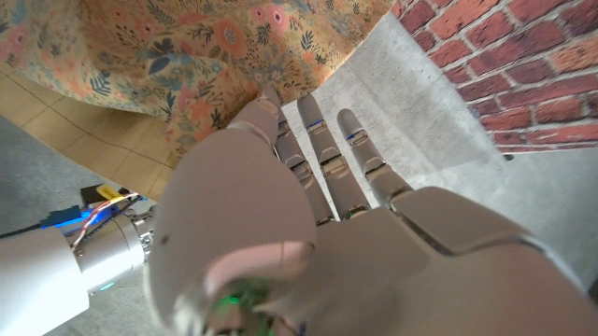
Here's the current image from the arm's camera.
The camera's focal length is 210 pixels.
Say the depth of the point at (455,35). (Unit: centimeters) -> 56 centimeters.
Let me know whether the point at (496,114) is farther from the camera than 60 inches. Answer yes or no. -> No.
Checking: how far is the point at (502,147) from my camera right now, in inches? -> 28 inches.
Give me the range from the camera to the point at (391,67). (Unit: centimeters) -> 74 centimeters.
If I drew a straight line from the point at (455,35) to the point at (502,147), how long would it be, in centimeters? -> 42 centimeters.
